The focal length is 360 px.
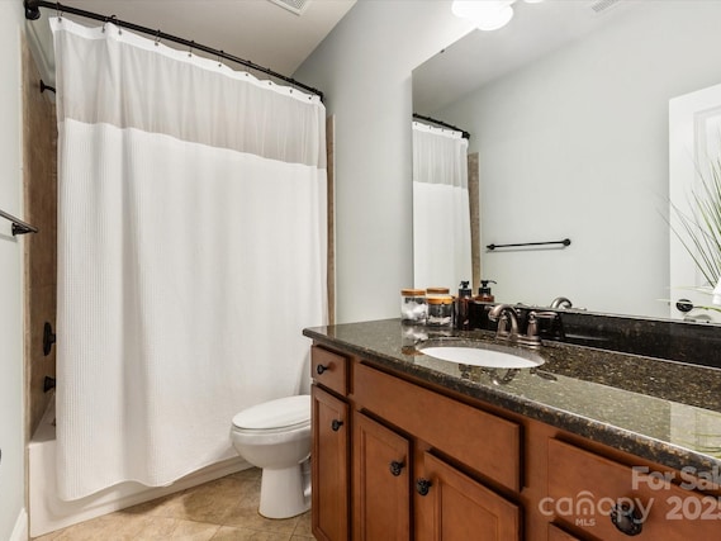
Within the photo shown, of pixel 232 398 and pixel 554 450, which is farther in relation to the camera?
pixel 232 398

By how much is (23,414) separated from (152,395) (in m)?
0.48

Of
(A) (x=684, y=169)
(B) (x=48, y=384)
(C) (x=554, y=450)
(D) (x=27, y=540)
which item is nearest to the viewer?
(C) (x=554, y=450)

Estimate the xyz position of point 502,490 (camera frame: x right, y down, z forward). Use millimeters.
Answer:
(281, 437, 721)

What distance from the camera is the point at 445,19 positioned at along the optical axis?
161cm

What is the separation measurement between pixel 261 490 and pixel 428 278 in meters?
1.35

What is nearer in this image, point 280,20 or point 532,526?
point 532,526

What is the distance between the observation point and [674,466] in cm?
48

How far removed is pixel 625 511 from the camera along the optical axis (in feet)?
1.71

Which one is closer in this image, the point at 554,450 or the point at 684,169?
the point at 554,450

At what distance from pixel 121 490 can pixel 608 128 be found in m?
2.55

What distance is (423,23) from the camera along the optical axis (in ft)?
5.61

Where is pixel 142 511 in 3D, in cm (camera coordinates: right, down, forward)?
(-108, 119, 178)

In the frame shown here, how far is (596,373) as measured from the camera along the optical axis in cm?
83

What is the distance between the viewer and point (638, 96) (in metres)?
1.03

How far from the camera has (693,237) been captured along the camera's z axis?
0.93m

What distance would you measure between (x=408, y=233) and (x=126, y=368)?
60.2 inches

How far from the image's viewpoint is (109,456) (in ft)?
5.50

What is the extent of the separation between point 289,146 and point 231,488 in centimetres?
199

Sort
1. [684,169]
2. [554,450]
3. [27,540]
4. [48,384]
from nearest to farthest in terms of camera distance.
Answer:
[554,450], [684,169], [27,540], [48,384]

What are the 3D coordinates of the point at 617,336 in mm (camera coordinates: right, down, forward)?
(747, 191, 1060)

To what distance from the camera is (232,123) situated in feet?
6.67

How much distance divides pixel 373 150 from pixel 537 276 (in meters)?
1.15
